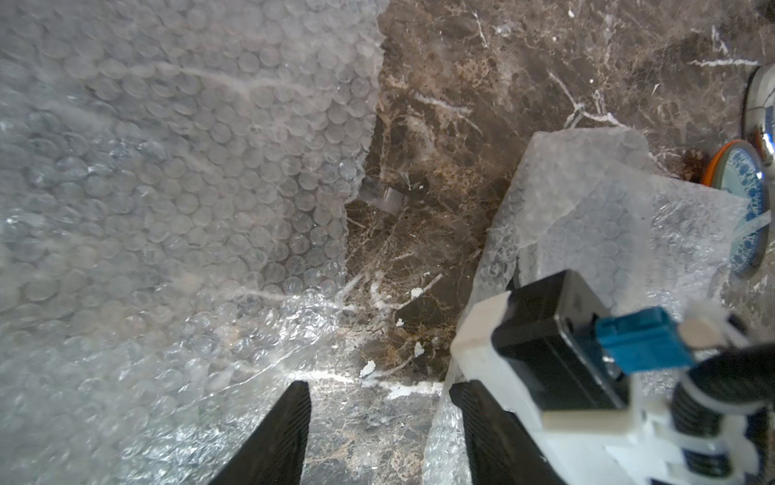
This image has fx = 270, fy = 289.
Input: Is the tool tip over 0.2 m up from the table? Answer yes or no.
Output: No.
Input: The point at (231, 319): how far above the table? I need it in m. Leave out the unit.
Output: 0.000
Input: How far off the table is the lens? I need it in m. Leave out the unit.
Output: 0.171
